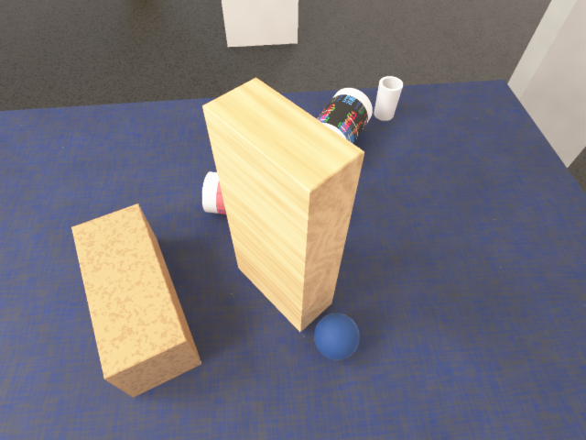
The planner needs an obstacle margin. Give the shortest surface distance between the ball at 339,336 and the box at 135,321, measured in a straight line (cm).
10.2 cm

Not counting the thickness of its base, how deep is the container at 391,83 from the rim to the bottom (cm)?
4.5 cm

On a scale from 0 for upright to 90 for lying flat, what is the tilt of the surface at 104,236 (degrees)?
90°

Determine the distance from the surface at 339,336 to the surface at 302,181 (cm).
17.3 cm

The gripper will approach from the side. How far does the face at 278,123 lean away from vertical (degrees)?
90°

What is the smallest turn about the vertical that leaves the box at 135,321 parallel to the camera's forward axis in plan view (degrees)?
28°

